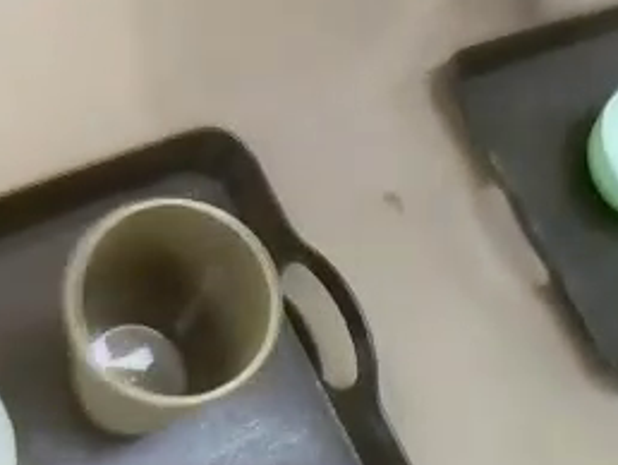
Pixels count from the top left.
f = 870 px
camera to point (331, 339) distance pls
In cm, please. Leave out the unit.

56.9

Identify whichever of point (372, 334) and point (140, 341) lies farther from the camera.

point (372, 334)

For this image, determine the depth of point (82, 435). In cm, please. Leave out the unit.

48.1

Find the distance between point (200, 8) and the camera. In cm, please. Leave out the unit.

62.2

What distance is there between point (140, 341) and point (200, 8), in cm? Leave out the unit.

25.9

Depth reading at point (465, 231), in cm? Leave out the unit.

64.2

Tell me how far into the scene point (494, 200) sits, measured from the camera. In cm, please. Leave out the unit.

66.6

